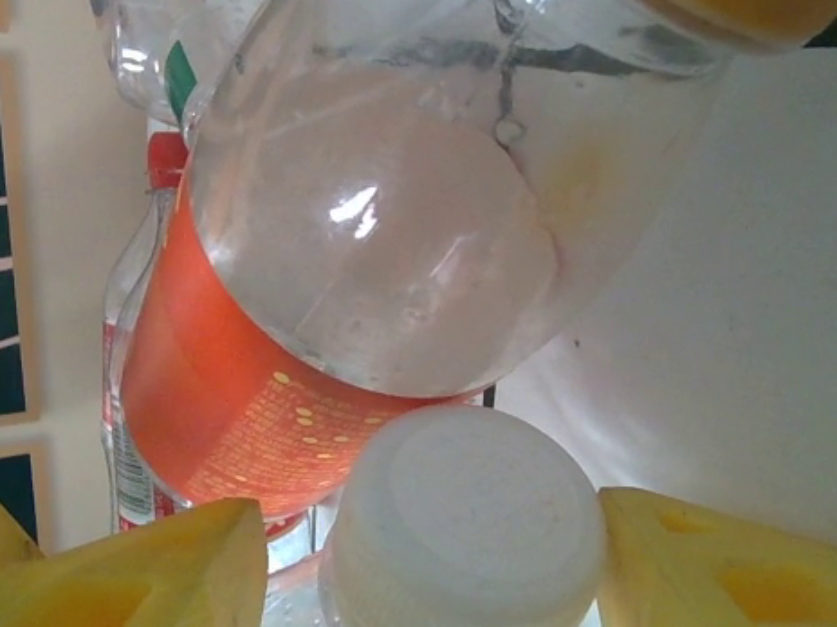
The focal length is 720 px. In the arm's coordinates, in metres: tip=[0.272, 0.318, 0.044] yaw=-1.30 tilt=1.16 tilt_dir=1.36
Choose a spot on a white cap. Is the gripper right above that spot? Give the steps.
White cap: at (466, 561)
Going straight down, the gripper lands at: (426, 529)
Error right in the picture ≈ 0.017 m
Error up in the picture ≈ 0.002 m
Picture right, in the arm's axes = (cos(yaw), sin(yaw)) = (cos(-1.30), sin(-1.30)) = (0.267, -0.964)
Picture up, in the arm's axes = (-sin(yaw), cos(yaw)) = (0.964, 0.267)
Move = error right × picture right + error up × picture up = 0.017 × (0.267, -0.964) + 0.002 × (0.964, 0.267) = (0.006, -0.016) m
New position = tip + move = (0.272, 0.318) + (0.006, -0.016) = (0.278, 0.302) m
Length of the move = √(0.006² + (-0.016)²) = 0.017 m
Lined up (within 0.02 m)? 0.017 < 0.02, so yes
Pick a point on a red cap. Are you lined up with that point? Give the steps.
Red cap: at (165, 146)
Going straight down, the gripper lands at: (426, 529)
Error right in the picture ≈ -0.144 m
Error up in the picture ≈ 0.069 m
Picture right, in the arm's axes = (cos(yaw), sin(yaw)) = (cos(-1.30), sin(-1.30)) = (0.267, -0.964)
Picture up, in the arm's axes = (-sin(yaw), cos(yaw)) = (0.964, 0.267)
Move = error right × picture right + error up × picture up = -0.144 × (0.267, -0.964) + 0.069 × (0.964, 0.267) = (0.028, 0.157) m
New position = tip + move = (0.272, 0.318) + (0.028, 0.157) = (0.300, 0.475) m
Length of the move = √(0.028² + 0.157²) = 0.159 m
Lined up (within 0.02 m)? 0.159 ≥ 0.02, so no
